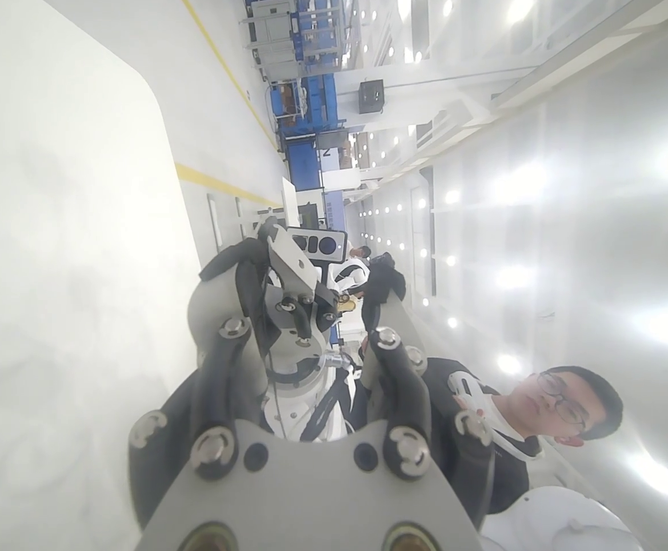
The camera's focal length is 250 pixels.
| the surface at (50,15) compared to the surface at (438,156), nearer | The surface at (50,15) |
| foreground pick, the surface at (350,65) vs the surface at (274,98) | The surface at (274,98) |
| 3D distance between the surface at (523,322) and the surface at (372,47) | 6.87 meters |
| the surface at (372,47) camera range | 5.92 meters |
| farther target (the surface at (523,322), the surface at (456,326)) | The surface at (456,326) |
